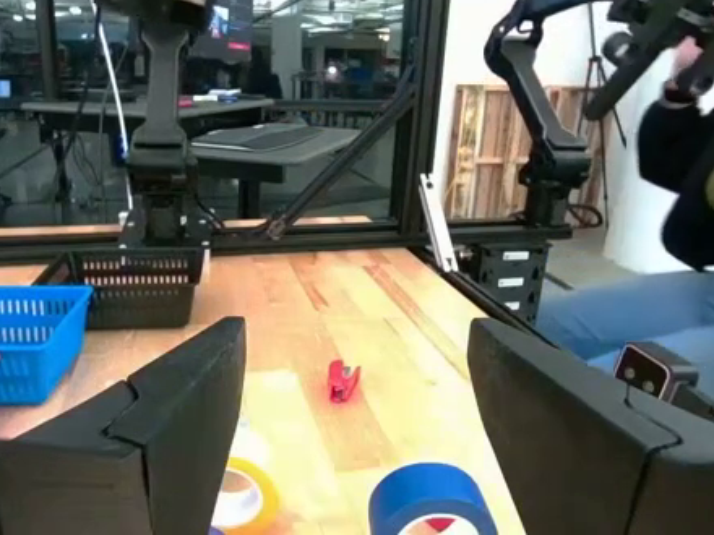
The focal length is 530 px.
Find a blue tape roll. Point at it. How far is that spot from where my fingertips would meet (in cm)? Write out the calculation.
Where the fingertips would meet: at (355, 340), depth ≈ 11.0 cm
Blue tape roll: at (429, 488), depth ≈ 26.2 cm
Forward = object depth − fingertip depth = 26.2 − 11.0 = 15.2 cm
Right of the fingertips ≈ 5.1 cm
Down from the fingertips ≈ 10.2 cm
Straight-line distance = √(forward² + right² + down²) = √(15.2² + 5.1² + 10.2²) = 19.0 cm
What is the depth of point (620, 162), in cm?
326.4
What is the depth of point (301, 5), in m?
3.432
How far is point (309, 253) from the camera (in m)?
0.768
